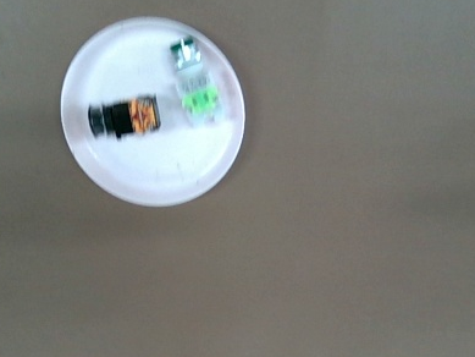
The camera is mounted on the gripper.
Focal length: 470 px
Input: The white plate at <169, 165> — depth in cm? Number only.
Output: 51
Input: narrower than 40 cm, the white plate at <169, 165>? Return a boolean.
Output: True
